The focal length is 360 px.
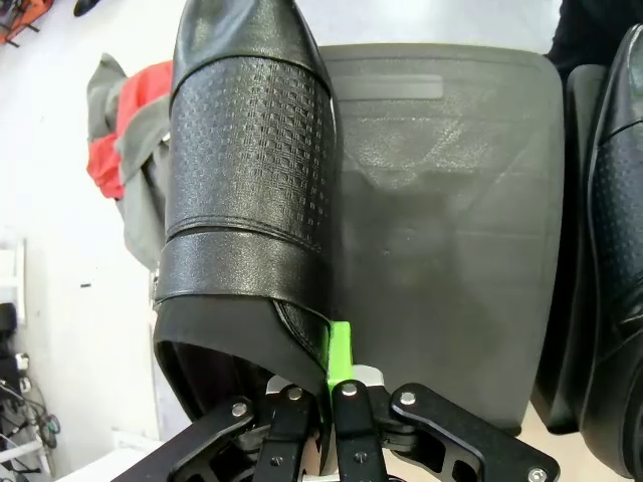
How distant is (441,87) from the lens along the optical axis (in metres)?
0.19

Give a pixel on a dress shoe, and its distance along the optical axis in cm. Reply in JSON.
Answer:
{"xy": [250, 171], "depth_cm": 11.8}

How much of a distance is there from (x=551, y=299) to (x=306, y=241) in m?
0.17

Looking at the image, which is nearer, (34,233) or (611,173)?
(611,173)

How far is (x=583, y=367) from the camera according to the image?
0.17 m

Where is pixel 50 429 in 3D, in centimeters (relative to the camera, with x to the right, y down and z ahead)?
(-165.8, 110.5, 155.6)

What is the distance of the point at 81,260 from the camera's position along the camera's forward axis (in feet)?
5.02

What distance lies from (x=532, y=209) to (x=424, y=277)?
0.255 ft

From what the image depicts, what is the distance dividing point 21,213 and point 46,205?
12.16 inches

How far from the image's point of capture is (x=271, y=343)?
0.345 feet

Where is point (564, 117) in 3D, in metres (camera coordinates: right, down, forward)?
(0.148, -0.080, 0.181)

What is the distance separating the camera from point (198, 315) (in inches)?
4.10

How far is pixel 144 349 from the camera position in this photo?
4.631 ft

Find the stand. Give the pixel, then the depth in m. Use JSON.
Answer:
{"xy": [443, 221], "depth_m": 0.203}

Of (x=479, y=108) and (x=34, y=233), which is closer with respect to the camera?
(x=479, y=108)

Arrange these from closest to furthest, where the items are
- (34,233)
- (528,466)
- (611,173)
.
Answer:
(528,466) → (611,173) → (34,233)

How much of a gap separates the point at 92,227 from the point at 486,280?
179.4 centimetres

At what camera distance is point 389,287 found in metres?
0.22

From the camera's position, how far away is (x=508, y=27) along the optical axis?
1.08m
